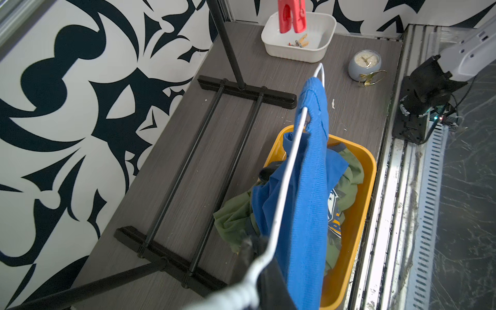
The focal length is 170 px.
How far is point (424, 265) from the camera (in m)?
0.38
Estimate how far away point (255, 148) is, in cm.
55.5
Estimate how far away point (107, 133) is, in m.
0.51
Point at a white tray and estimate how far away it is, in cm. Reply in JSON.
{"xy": [321, 23], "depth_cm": 63.4}
